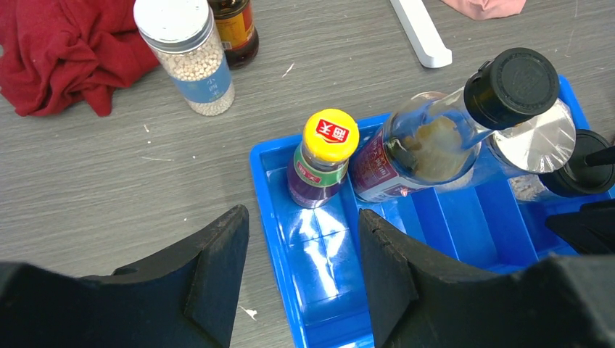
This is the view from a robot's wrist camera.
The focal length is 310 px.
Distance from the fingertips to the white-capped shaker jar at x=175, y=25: 188 millimeters.
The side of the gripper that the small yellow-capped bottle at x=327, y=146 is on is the right.
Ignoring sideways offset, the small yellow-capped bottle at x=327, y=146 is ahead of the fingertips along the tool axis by 47 millimeters.
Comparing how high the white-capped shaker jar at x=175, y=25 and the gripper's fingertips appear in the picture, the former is higher.
